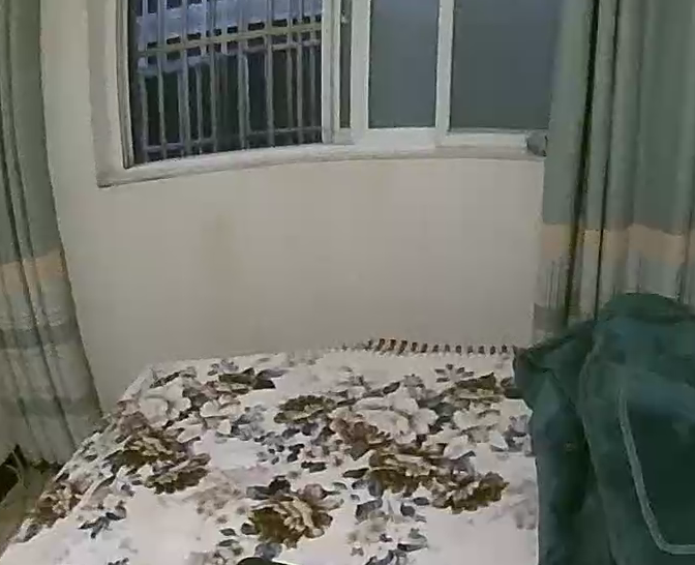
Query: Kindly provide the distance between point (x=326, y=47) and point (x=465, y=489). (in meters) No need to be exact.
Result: Best guess: 1.2 metres.
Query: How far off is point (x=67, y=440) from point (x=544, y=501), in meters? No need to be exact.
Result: They're about 1.7 metres apart.
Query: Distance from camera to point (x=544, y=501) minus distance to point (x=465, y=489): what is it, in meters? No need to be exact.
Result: Close to -0.2 metres.
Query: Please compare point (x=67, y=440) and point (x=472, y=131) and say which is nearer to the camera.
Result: Point (x=472, y=131) is closer to the camera.
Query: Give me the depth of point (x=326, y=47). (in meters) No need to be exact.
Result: Depth: 1.7 metres.
